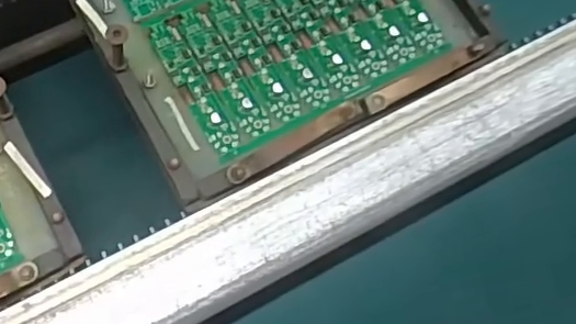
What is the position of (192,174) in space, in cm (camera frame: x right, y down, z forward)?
(-5.1, 0.6, 34.4)

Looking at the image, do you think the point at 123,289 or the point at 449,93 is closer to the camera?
the point at 123,289

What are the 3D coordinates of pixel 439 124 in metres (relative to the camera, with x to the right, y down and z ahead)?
(0.081, -0.021, 0.385)

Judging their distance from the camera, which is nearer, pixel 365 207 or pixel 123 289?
pixel 123 289

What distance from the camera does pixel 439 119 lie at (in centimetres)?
38.6

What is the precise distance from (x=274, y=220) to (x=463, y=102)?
0.434ft

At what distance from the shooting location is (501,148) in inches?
15.44

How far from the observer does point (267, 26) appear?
15.40 inches

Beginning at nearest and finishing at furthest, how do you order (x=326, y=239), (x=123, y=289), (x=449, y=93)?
(x=123, y=289) → (x=326, y=239) → (x=449, y=93)

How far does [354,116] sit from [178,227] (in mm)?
115

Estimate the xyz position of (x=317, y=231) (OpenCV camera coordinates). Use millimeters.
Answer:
(14, 36, 351)

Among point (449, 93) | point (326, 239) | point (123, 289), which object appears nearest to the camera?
point (123, 289)

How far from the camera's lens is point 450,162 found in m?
0.379

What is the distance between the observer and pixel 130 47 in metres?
0.364

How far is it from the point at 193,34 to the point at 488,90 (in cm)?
17.2

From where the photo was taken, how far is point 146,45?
1.210 ft

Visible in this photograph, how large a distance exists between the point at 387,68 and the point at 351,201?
89mm

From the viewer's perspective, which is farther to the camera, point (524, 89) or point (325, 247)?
point (524, 89)

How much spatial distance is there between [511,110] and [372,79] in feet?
0.255

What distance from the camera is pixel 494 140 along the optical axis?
15.32 inches

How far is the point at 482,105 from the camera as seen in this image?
0.394m

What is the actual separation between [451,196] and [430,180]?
137 millimetres

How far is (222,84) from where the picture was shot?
374 mm
